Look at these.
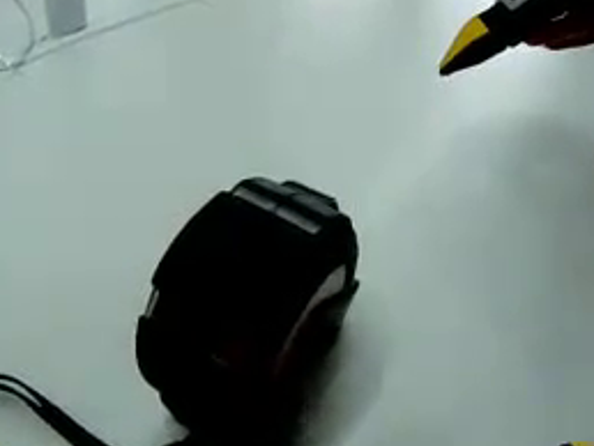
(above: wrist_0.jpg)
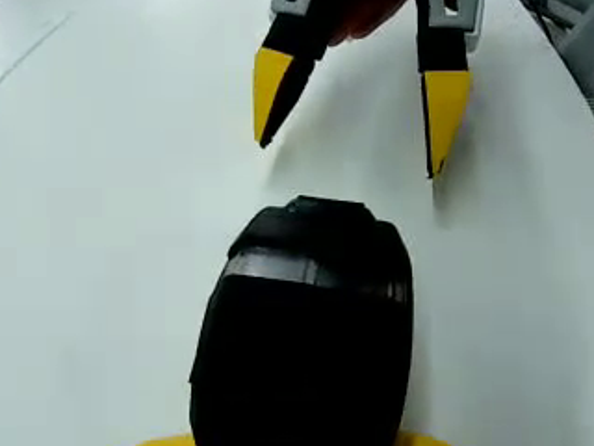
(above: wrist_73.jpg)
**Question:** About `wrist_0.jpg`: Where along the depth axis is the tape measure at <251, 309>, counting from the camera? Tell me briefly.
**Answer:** Depth: 5.2 inches.

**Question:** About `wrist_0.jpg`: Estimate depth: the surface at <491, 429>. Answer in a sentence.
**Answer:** It's roughly 7.5 inches from the lens.

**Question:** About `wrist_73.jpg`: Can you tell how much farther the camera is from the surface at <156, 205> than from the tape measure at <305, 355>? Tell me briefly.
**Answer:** By about 5.5 inches.

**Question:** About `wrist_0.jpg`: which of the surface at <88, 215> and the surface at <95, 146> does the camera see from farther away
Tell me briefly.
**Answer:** Looks like the surface at <95, 146>.

